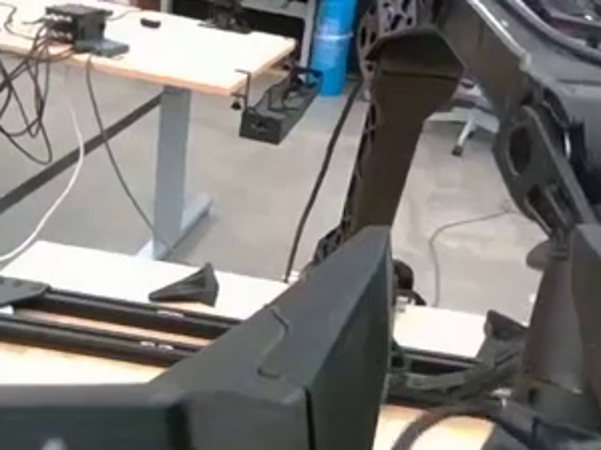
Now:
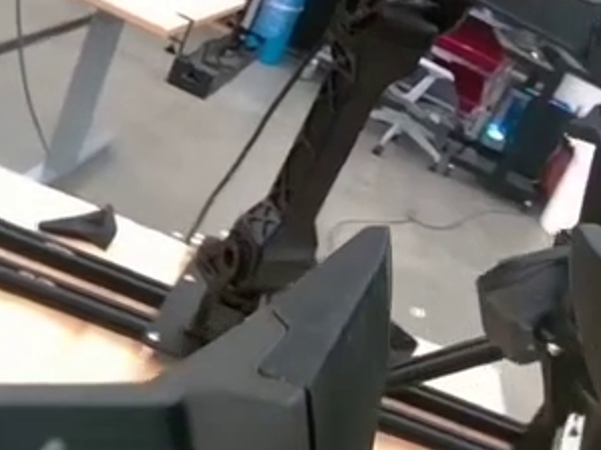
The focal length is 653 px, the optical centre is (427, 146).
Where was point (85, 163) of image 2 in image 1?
[189, 231]
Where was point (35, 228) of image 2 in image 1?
[146, 300]
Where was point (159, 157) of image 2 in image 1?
[254, 208]
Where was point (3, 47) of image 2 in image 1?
[91, 143]
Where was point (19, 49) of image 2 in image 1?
[105, 141]
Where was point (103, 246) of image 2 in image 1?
[210, 302]
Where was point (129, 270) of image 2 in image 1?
[238, 319]
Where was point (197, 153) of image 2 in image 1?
[288, 196]
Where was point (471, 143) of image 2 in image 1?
hidden
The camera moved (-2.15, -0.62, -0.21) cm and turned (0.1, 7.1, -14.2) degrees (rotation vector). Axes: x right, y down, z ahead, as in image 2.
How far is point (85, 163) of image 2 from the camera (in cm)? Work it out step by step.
Same point in image 1: (189, 231)
Lens distortion: small
Corrected for the turn = (189, 231) rotated by (-0.1, -7.1, 14.2) degrees = (78, 162)
Disparity in x = 78 - 85 = -7 px, too small to triangulate
Estimated depth ~ 243.7 cm
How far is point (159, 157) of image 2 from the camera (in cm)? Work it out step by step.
Same point in image 1: (254, 208)
Lens distortion: small
Corrected for the turn = (254, 208) rotated by (-0.1, -7.1, 14.2) degrees = (154, 155)
Disparity in x = 154 - 159 = -5 px, too small to triangulate
Estimated depth ~ 275.7 cm
